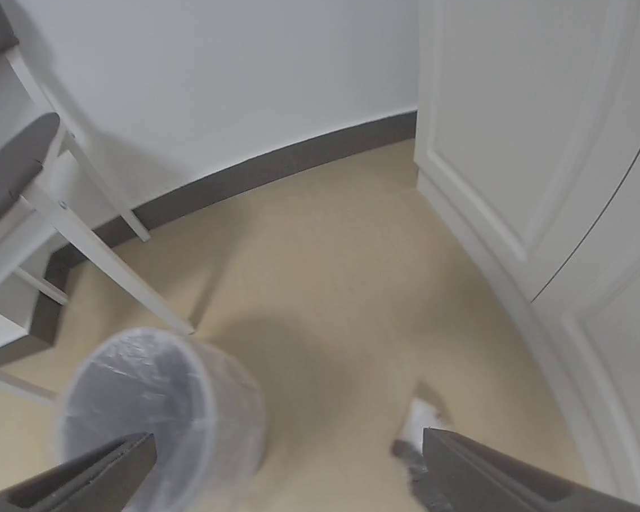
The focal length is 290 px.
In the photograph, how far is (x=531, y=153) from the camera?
13.03 inches

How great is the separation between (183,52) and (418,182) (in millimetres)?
605

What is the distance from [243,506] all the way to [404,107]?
985 millimetres

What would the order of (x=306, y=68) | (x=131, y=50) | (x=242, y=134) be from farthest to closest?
(x=242, y=134) > (x=306, y=68) > (x=131, y=50)

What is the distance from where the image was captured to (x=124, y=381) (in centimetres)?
29.6

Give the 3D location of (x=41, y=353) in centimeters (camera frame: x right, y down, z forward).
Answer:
(-78.6, 25.7, 57.1)

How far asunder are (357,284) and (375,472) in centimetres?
34.4

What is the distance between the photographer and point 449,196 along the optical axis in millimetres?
569

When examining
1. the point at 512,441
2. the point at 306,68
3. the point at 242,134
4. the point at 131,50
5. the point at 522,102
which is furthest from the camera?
the point at 242,134

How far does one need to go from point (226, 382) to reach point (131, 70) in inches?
25.14

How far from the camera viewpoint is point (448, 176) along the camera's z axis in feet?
1.781

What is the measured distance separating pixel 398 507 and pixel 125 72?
3.080 feet

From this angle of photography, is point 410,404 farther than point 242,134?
No

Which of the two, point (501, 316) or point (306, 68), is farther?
point (306, 68)

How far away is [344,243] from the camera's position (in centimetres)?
65.4

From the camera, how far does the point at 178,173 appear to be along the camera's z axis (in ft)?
2.302

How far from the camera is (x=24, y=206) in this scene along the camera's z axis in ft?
0.805

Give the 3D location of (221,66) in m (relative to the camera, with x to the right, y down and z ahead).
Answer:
(-0.201, -0.418, 0.556)

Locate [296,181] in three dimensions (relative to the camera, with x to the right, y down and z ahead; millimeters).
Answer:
(-63, -208, 807)

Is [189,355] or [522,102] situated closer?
[189,355]

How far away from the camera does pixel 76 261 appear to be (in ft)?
2.429

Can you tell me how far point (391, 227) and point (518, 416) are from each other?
453 millimetres

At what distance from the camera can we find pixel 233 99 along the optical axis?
24.48 inches
